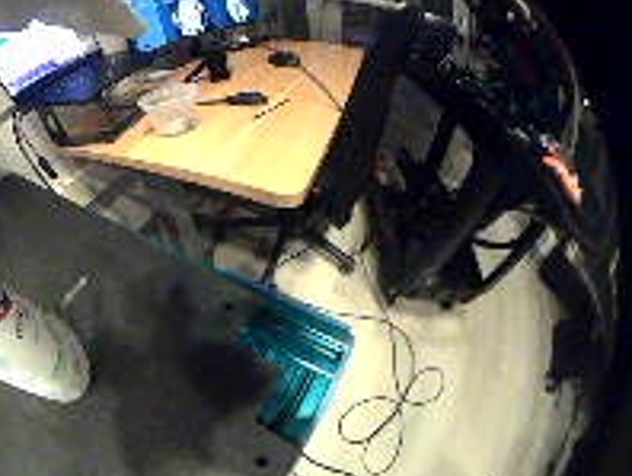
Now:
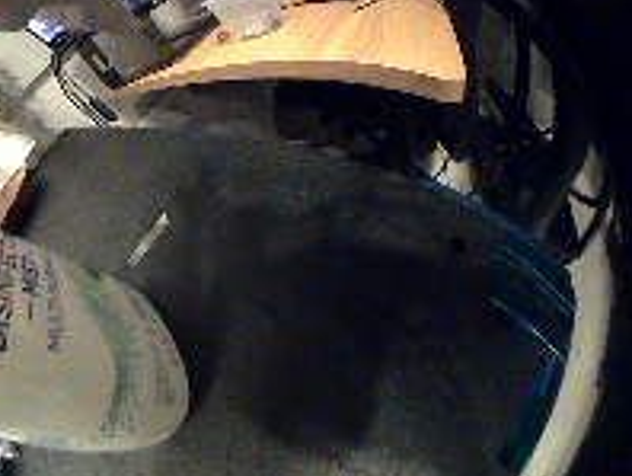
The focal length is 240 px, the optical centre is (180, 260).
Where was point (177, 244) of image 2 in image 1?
[91, 300]
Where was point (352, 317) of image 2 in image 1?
[165, 338]
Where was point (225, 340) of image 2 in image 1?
[109, 347]
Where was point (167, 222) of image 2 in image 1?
[87, 282]
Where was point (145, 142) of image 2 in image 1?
[77, 217]
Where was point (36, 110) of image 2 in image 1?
out of view
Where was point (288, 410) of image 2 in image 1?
[135, 379]
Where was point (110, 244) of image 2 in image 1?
[47, 288]
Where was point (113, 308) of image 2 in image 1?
[55, 327]
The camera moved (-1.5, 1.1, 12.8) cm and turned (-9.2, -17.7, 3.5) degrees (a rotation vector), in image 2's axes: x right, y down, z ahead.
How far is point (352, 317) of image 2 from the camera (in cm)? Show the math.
In image 1: (165, 338)
Lens distortion: too large to triangulate
Depth ≈ 8.4 cm
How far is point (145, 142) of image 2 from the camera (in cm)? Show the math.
In image 1: (77, 217)
Lens distortion: too large to triangulate
Depth ≈ 24.7 cm
